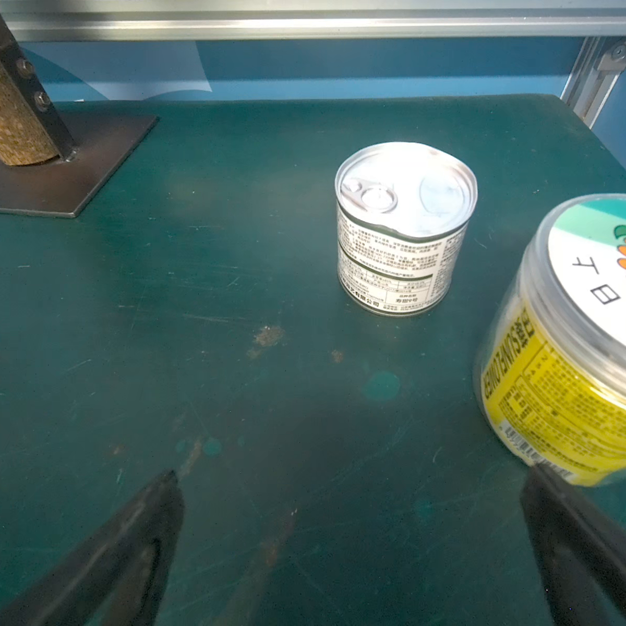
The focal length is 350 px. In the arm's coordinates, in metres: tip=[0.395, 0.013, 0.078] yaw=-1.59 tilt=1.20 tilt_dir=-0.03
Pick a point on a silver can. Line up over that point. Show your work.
Silver can: at (404, 185)
Spot straight below the gripper: (353, 546)
Gap right in the image ≈ 0.027 m
Gap up in the image ≈ 0.150 m
Image right, in the arm's axes = (cos(yaw), sin(yaw)) = (cos(-1.59), sin(-1.59)) = (-0.019, -1.000)
Image up, in the arm's axes = (-sin(yaw), cos(yaw)) = (1.000, -0.019)
Move = gap right × image right + gap up × image up = 0.027 × (-0.019, -1.000) + 0.150 × (1.000, -0.019) = (0.149, -0.030) m
New position = tip + move = (0.395, 0.013) + (0.149, -0.030) = (0.544, -0.017) m
Length of the move = √(0.149² + (-0.030)²) = 0.152 m
Lined up to begin with (within 0.02 m)? 0.152 ≥ 0.02, so no
